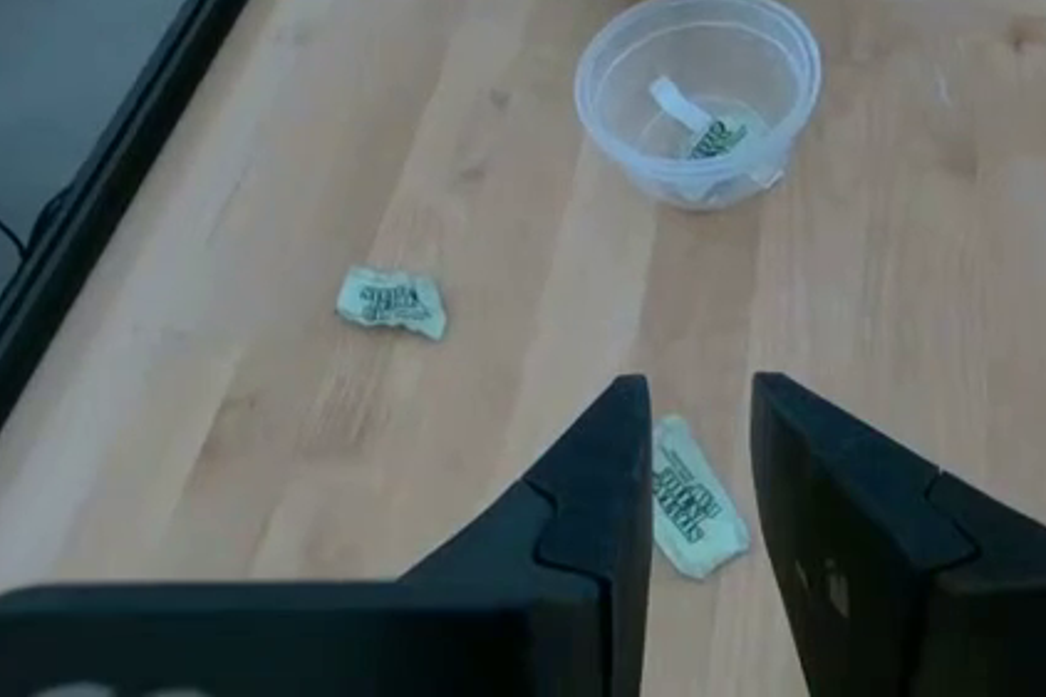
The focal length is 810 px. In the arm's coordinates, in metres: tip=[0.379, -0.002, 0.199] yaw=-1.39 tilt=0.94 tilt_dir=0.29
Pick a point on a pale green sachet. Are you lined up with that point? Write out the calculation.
Pale green sachet: pixel (702, 534)
Going straight down, the gripper lands at: (736, 635)
Offset right in the image ~ -0.010 m
Offset up in the image ~ 0.034 m
Image right, in the arm's axes = (cos(yaw), sin(yaw)) = (cos(-1.39), sin(-1.39)) = (0.180, -0.984)
Image up, in the arm's axes = (-sin(yaw), cos(yaw)) = (0.984, 0.180)
Move = offset right * image right + offset up * image up = -0.010 * (0.180, -0.984) + 0.034 * (0.984, 0.180) = (0.032, 0.016) m
New position = tip + move = (0.379, -0.002) + (0.032, 0.016) = (0.411, 0.014) m
Length of the move = sqrt(0.032**2 + 0.016**2) = 0.036 m
Lined up (within 0.02 m)? 0.036 >= 0.02, so no
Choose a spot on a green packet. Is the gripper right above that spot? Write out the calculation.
Green packet: pixel (390, 298)
Going straight down, the gripper lands at: (736, 635)
Offset right in the image ~ -0.149 m
Offset up in the image ~ 0.147 m
Image right, in the arm's axes = (cos(yaw), sin(yaw)) = (cos(-1.39), sin(-1.39)) = (0.180, -0.984)
Image up, in the arm's axes = (-sin(yaw), cos(yaw)) = (0.984, 0.180)
Move = offset right * image right + offset up * image up = -0.149 * (0.180, -0.984) + 0.147 * (0.984, 0.180) = (0.118, 0.173) m
New position = tip + move = (0.379, -0.002) + (0.118, 0.173) = (0.497, 0.171) m
Length of the move = sqrt(0.118**2 + 0.173**2) = 0.209 m
Lined up (within 0.02 m)? 0.209 >= 0.02, so no
